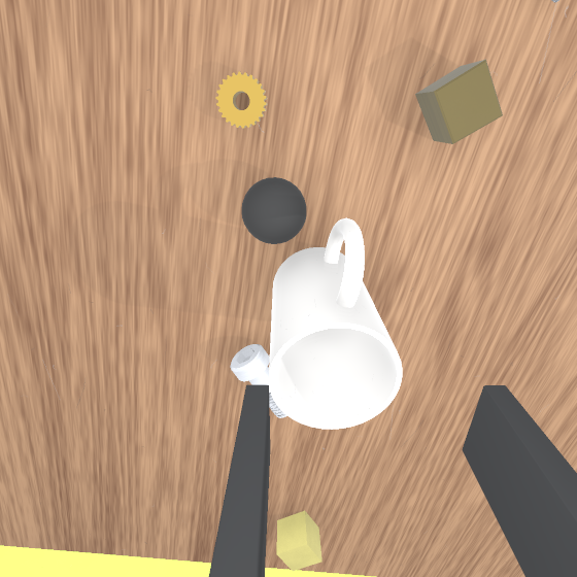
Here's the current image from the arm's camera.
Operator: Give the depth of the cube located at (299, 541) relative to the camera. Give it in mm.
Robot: About 382 mm.
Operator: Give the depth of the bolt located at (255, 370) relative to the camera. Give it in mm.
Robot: About 286 mm.
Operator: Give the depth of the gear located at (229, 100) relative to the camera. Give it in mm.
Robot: About 216 mm.
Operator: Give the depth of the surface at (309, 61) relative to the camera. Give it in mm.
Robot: About 222 mm.
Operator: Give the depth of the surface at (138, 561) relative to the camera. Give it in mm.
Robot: About 489 mm.
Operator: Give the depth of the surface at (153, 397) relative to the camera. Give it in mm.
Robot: About 333 mm.
